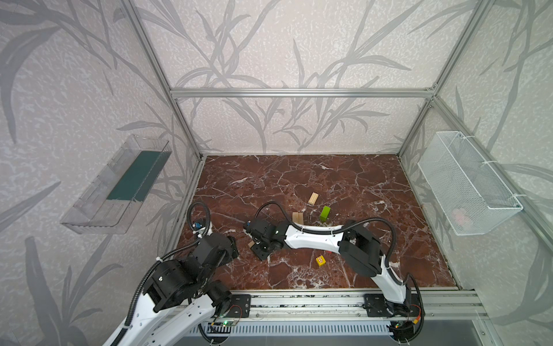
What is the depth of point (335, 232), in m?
0.541
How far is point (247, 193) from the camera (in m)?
1.067
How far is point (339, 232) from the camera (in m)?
0.536
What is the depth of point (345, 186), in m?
1.098
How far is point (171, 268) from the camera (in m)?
0.446
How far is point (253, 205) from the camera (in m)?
1.025
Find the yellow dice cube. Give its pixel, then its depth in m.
(320, 260), 0.841 m
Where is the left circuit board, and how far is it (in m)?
(225, 323), 0.722 m
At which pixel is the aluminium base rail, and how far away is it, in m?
(337, 304), 0.768 m
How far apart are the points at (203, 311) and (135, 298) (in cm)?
24.0
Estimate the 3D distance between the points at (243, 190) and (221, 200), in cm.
11.7
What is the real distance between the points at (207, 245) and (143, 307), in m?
0.161
